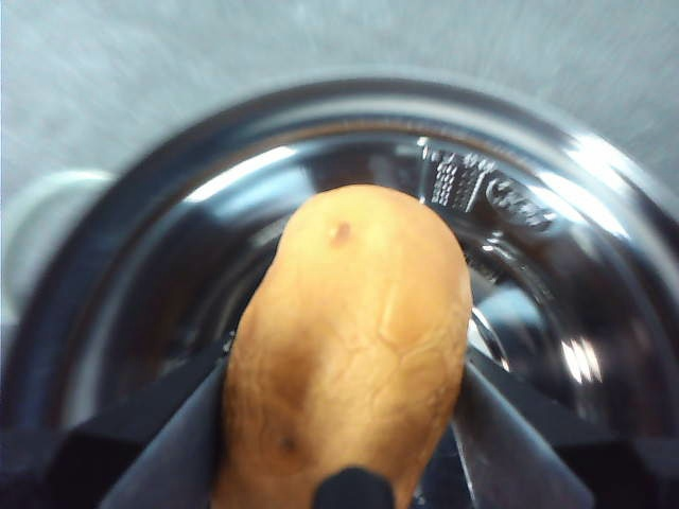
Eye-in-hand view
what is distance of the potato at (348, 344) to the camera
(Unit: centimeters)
8.6 cm.

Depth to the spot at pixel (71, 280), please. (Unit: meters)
0.176 m.

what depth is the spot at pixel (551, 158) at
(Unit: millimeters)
161 mm.

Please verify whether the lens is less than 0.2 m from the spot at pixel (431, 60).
No.

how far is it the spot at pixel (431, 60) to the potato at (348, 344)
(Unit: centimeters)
29.7 cm.

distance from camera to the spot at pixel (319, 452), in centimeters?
8.4 cm.

